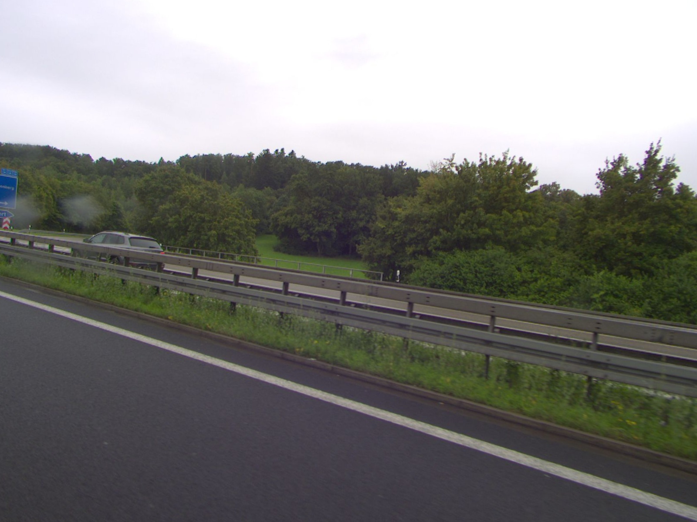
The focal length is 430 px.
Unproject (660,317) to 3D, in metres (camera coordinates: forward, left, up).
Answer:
(19.19, -13.75, -2.40)

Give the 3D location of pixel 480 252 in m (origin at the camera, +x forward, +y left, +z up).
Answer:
(23.81, -7.25, 0.47)

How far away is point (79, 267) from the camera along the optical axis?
11218 mm

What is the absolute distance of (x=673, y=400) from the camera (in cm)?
520

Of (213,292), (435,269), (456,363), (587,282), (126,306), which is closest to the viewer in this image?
(456,363)

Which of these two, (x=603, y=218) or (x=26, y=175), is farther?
(x=26, y=175)

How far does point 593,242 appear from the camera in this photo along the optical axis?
70.2 feet

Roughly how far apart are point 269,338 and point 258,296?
112 cm

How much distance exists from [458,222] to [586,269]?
7.09 m

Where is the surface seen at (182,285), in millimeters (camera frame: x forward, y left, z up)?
(9508, 3711, -528)

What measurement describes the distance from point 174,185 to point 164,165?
4.77m

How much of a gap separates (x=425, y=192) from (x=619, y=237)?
473 inches

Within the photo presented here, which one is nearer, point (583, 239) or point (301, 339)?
point (301, 339)

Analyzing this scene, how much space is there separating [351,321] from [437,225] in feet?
67.0

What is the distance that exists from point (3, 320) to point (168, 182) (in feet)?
130

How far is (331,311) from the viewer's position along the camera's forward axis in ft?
24.5

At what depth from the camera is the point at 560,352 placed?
5648mm

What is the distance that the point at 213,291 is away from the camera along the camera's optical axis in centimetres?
898

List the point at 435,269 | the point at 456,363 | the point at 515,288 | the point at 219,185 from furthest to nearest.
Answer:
the point at 219,185 > the point at 435,269 > the point at 515,288 > the point at 456,363

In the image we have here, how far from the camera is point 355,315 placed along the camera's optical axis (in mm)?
7191

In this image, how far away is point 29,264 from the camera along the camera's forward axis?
1325 centimetres

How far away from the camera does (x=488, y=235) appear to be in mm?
26094
